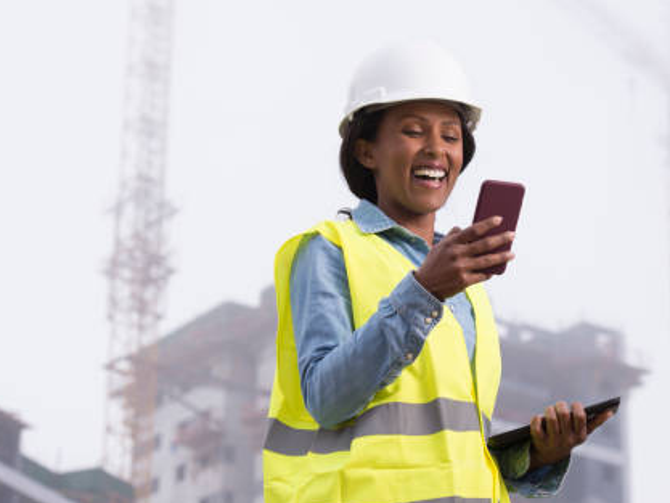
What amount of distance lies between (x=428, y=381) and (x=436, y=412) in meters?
0.06

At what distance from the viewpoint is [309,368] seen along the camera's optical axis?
2.56m

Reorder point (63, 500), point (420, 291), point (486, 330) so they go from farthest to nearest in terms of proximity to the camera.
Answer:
point (63, 500), point (486, 330), point (420, 291)

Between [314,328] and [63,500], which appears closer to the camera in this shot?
[314,328]

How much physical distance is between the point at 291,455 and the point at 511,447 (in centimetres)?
49

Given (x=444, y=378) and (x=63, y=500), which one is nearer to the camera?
(x=444, y=378)

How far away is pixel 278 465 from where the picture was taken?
2.62 m

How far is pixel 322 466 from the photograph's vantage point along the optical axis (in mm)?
2517

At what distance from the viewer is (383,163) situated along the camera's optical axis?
2860 millimetres

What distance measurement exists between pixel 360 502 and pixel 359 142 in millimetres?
811

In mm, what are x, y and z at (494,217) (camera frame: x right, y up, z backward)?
(254, 54, -2313)

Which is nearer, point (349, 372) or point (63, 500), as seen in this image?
point (349, 372)

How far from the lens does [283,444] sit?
267cm

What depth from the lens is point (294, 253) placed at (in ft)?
9.05

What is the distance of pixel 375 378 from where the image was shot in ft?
8.03

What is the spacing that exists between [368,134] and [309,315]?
1.56 ft

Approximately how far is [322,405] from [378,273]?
0.32 m

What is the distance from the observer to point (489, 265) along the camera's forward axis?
2331 mm

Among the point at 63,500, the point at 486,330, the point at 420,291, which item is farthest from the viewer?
the point at 63,500

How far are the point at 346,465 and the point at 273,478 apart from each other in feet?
0.62

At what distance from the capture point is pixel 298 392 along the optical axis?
106 inches

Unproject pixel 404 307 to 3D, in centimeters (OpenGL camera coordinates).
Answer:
(12, -9, -241)

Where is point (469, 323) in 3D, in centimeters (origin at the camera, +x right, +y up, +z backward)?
(26, -14, -280)
